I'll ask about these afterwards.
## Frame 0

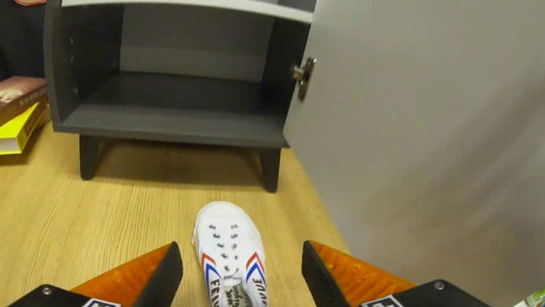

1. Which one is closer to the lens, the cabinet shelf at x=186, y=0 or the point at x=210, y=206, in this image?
the cabinet shelf at x=186, y=0
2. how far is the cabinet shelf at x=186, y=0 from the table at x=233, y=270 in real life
33 centimetres
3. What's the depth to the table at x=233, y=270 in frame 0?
23 centimetres
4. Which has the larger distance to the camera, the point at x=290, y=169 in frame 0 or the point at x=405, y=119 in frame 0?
the point at x=290, y=169 in frame 0
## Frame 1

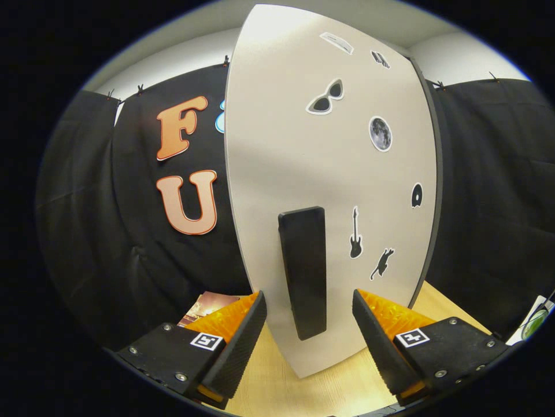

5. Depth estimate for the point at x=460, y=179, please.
68 centimetres
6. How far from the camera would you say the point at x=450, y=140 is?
68 centimetres
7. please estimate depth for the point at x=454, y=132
64 centimetres
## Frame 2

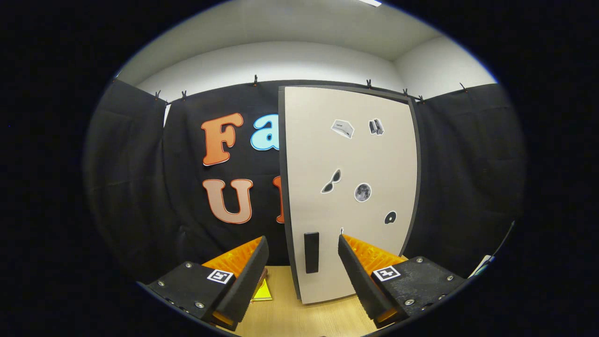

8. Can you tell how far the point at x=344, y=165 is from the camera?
31 centimetres
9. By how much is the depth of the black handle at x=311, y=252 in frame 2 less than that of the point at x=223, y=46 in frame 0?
20 centimetres
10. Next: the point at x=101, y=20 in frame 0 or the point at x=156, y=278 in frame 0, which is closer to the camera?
the point at x=156, y=278 in frame 0
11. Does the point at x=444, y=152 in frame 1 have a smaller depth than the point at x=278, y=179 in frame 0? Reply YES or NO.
NO
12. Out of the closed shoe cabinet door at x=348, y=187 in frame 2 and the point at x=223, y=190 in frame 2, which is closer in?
the closed shoe cabinet door at x=348, y=187 in frame 2
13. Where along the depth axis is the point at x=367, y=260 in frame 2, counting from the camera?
9 centimetres
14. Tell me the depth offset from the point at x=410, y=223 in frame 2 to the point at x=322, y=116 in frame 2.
-5 centimetres
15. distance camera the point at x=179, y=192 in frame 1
72 centimetres
